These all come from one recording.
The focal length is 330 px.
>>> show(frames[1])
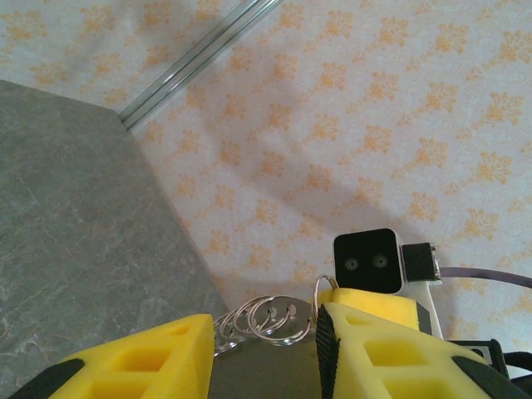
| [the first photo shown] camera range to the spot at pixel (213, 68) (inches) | 26 |
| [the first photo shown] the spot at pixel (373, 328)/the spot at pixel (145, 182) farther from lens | spot at pixel (145, 182) |
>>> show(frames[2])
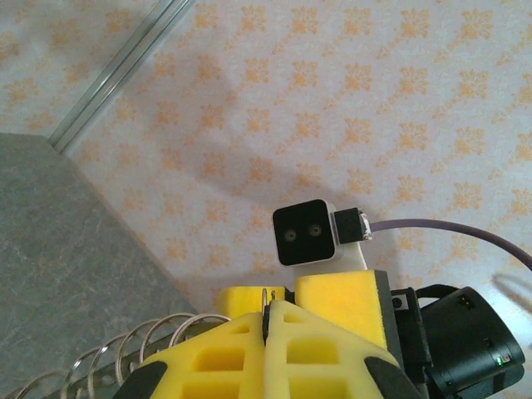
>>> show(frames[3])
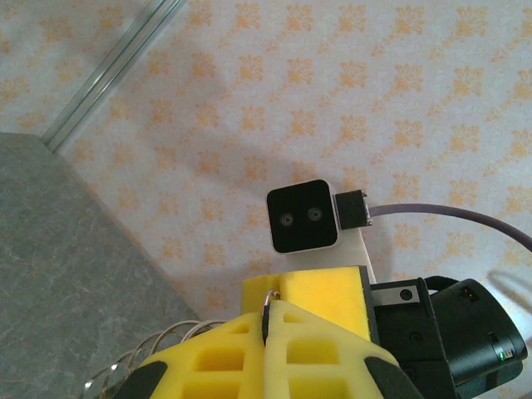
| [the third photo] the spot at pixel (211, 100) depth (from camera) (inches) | 25 |
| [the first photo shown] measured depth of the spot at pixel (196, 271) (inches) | 24 |
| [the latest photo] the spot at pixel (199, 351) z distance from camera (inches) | 3 |
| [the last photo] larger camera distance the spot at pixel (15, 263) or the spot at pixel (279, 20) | spot at pixel (279, 20) |
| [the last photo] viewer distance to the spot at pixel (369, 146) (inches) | 23 |
